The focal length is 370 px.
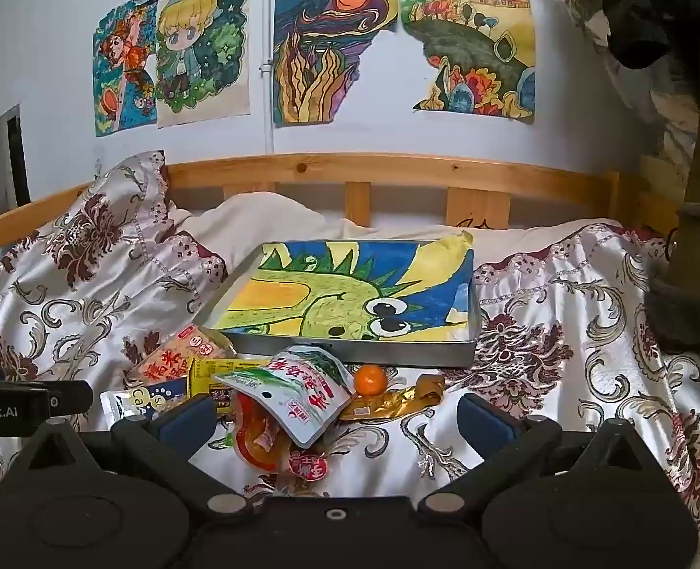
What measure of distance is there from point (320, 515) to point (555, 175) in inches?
27.31

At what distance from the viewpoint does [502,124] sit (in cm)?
63.0

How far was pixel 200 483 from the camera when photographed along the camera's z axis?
58mm

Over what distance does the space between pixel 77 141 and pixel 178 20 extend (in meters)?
0.489

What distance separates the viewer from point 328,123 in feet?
2.309

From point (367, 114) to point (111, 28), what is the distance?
2.544ft

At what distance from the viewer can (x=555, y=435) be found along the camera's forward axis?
2.98 inches

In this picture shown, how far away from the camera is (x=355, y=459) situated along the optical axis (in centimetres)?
26.4

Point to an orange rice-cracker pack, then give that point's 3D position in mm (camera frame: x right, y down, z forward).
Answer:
[169,360], at (-208, 85, 386)

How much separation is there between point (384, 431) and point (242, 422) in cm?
11.4

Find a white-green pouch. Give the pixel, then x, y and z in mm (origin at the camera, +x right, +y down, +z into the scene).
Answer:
(293,392), at (-44, 83, 276)

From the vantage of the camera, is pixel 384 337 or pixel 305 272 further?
pixel 305 272

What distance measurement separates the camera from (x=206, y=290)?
55.7 cm

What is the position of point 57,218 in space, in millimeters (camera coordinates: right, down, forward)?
(-557, -138, 541)

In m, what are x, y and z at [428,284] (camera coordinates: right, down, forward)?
(0.115, -0.001, 0.535)

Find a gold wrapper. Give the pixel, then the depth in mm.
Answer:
(392,402), 327 mm

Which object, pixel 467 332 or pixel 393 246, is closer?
pixel 467 332

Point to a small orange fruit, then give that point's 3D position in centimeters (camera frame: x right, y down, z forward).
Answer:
[370, 378], at (2.0, 9.3, 36.0)

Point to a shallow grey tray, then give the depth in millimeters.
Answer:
[357,353], 402 millimeters

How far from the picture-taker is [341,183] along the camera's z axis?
68.8 cm

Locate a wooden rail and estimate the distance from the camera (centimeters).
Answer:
[382, 168], 65.3 centimeters

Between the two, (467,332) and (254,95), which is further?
(254,95)

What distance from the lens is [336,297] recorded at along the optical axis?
20.87 inches
